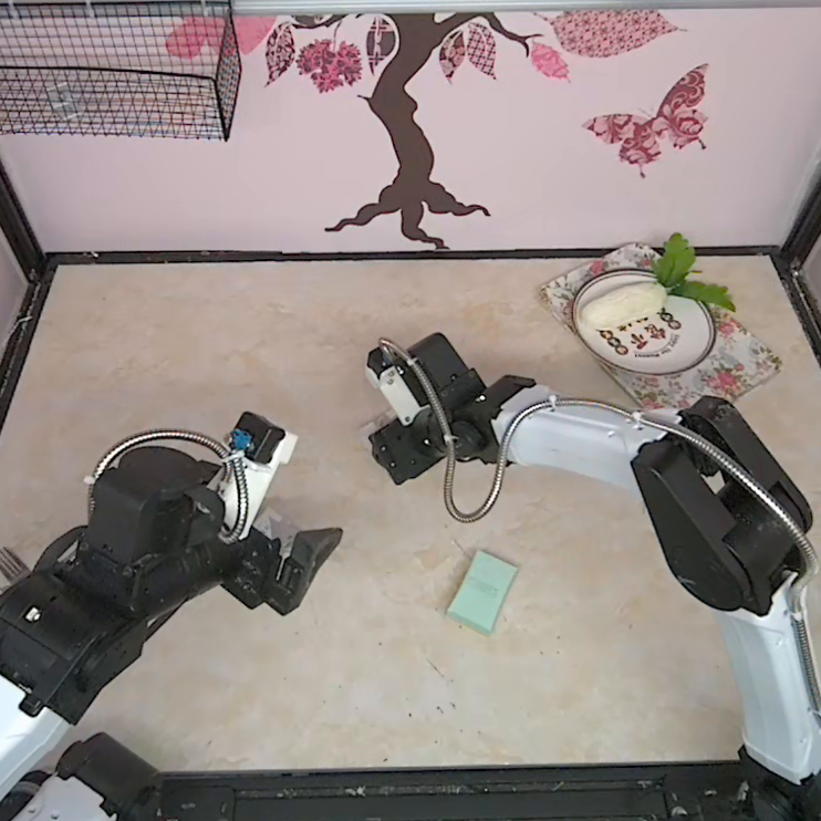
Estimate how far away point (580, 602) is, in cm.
89.1
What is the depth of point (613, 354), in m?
1.102
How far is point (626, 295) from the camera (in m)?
1.109
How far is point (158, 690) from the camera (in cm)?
83.7
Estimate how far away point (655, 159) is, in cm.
117.4
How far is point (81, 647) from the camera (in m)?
0.486
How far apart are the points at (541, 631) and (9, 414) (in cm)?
71.8
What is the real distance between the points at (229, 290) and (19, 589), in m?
0.718
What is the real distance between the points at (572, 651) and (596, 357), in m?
0.389
